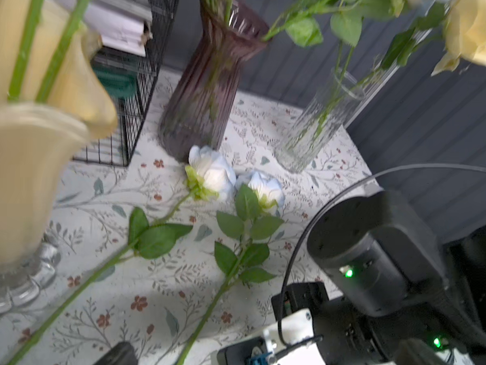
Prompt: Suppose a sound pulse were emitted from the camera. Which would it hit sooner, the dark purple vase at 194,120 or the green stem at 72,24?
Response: the green stem

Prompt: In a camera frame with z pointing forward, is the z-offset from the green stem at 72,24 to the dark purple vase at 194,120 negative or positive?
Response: positive

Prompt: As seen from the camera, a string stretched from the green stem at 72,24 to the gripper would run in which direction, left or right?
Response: right

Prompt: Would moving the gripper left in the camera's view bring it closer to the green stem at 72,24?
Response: yes

